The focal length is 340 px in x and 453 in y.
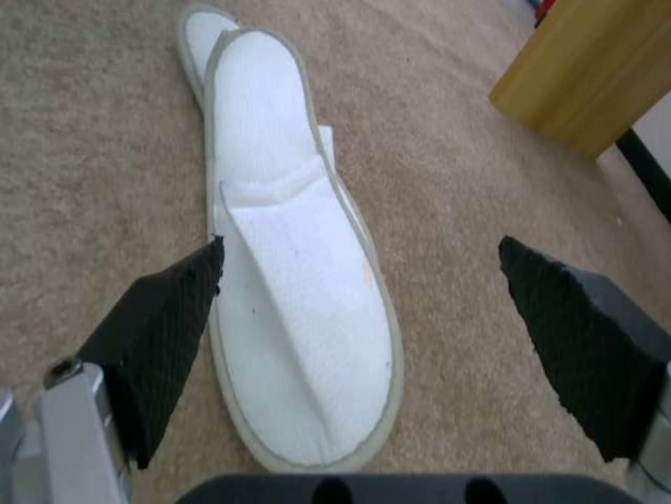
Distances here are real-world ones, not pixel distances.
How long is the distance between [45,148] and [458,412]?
11.90 inches

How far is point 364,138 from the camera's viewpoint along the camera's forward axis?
0.35m

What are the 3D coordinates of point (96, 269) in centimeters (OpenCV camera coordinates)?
(-13.2, 0.7, 18.4)

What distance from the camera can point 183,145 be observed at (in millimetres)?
246

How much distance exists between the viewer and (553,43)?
564 millimetres

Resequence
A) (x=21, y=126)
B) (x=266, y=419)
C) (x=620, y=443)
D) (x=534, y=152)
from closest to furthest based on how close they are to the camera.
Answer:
(x=620, y=443) → (x=266, y=419) → (x=21, y=126) → (x=534, y=152)

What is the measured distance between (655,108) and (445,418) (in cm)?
109.3

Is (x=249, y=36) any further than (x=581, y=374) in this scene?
Yes

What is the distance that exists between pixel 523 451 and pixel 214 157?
28.3cm

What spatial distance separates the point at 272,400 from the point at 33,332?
0.12 meters

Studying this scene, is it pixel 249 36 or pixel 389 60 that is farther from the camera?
pixel 389 60

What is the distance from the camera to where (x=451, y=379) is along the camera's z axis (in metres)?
0.26

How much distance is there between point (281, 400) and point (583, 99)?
2.503 feet

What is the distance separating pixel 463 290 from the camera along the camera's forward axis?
31.3cm

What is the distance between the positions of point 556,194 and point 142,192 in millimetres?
557

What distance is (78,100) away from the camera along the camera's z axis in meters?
0.22

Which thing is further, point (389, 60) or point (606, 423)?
point (389, 60)

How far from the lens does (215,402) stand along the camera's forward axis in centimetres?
18.1

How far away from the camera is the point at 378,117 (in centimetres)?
38.3

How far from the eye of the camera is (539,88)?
60.8cm

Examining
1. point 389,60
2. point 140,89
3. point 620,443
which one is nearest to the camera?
point 620,443

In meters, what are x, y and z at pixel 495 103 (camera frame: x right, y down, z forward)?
(0.273, -0.189, 0.573)

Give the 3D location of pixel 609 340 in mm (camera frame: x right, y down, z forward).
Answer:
(65, 16, 80)
